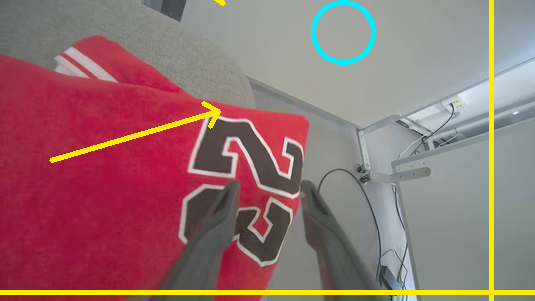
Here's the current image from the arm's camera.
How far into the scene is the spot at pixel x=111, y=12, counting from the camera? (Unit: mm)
about 210mm
